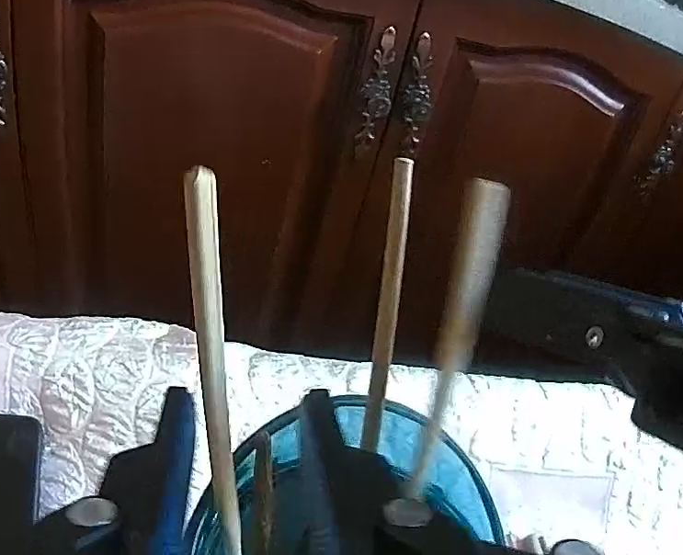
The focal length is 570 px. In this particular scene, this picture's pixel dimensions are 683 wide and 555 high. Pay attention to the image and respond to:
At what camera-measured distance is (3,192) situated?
1.807ft

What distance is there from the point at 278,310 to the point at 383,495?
685mm

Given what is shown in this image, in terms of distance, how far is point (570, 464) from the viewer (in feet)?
1.11

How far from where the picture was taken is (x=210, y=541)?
0.16 m

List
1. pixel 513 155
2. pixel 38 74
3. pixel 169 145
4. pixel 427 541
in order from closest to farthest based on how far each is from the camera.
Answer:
pixel 427 541 → pixel 38 74 → pixel 169 145 → pixel 513 155

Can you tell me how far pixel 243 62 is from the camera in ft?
1.71

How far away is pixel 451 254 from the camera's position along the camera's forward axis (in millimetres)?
747

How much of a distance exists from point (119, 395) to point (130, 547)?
0.23 m

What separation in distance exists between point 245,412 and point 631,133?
63.1 centimetres

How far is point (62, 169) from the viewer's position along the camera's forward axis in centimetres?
55.0

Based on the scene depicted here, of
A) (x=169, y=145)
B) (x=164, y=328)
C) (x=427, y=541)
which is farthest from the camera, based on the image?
(x=169, y=145)

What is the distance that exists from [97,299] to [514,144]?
1.839ft

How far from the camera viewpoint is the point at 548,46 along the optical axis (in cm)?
56.3

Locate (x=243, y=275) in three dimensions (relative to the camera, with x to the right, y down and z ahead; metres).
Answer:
(-0.125, -0.003, 0.712)

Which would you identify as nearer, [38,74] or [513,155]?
[38,74]

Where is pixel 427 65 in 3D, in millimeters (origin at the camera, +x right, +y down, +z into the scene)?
(95, -216, 554)

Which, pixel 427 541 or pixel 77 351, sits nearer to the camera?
pixel 427 541

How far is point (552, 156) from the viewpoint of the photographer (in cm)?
66.7

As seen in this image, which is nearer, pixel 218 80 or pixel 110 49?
pixel 110 49

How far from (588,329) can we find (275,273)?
1.981 ft

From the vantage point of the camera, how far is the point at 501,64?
573 millimetres

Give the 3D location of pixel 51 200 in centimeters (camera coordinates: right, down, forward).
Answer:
(-32.3, -8.8, 57.5)

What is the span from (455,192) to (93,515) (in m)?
0.64
